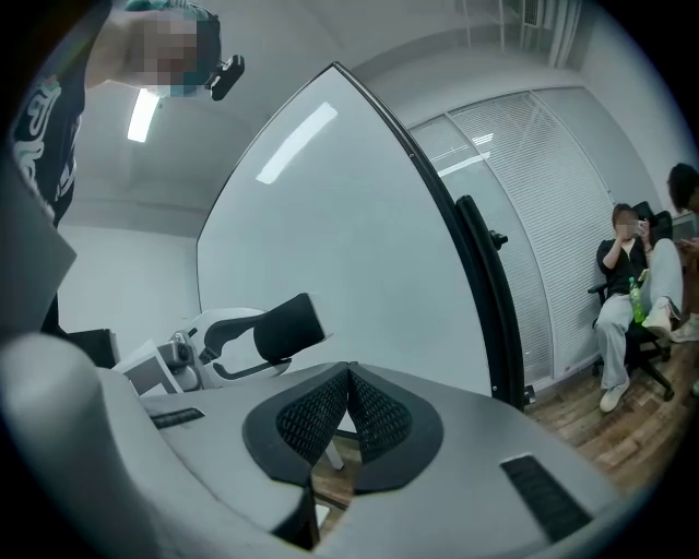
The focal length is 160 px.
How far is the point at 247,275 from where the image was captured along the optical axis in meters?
0.399

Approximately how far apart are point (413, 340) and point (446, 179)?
54.47 inches

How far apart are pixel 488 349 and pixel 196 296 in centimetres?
137.6

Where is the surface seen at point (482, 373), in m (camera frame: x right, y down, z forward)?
(0.156, 0.112, 0.147)

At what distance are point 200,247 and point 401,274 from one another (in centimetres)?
108.5

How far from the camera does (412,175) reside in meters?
0.188

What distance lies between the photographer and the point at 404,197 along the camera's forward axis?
195 millimetres

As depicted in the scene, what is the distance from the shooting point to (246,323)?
189 mm

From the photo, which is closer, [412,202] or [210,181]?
[412,202]

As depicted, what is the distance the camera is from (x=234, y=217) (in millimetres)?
462

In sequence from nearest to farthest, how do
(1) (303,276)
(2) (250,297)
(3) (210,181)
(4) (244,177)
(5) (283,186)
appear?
(1) (303,276)
(5) (283,186)
(2) (250,297)
(4) (244,177)
(3) (210,181)

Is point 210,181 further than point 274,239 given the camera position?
Yes

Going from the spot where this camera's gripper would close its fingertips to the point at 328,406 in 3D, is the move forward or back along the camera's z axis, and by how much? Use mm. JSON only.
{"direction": "back", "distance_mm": 31}

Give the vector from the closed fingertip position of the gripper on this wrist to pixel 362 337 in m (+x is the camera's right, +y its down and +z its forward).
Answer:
(0.024, 0.032, 0.121)

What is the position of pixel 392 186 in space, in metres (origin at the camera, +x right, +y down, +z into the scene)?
(0.058, -0.126, 0.202)

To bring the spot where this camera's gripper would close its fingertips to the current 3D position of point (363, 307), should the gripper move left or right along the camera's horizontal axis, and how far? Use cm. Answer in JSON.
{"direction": "right", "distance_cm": 2.6}

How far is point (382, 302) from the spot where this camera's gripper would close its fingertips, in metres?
0.119

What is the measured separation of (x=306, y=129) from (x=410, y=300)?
41.6 cm

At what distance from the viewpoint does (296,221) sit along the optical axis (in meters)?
0.295

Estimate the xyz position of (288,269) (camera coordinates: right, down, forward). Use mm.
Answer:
(-117, -19, 306)

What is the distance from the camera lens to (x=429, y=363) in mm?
180

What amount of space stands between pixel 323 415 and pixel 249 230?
460mm

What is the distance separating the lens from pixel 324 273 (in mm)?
260

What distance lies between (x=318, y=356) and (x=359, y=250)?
0.194m

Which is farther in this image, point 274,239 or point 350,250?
point 274,239

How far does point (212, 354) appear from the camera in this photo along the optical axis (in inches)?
6.05

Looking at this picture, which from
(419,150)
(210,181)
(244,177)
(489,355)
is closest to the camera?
(489,355)
